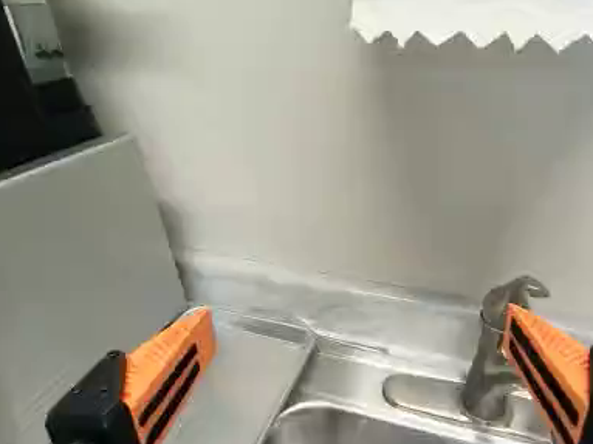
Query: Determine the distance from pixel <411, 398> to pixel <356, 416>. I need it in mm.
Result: Estimated: 74 millimetres.
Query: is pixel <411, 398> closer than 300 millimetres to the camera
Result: No
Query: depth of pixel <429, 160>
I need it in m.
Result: Depth: 0.417 metres.
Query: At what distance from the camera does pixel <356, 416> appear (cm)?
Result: Depth: 45.5 centimetres.
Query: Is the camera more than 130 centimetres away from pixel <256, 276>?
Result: No
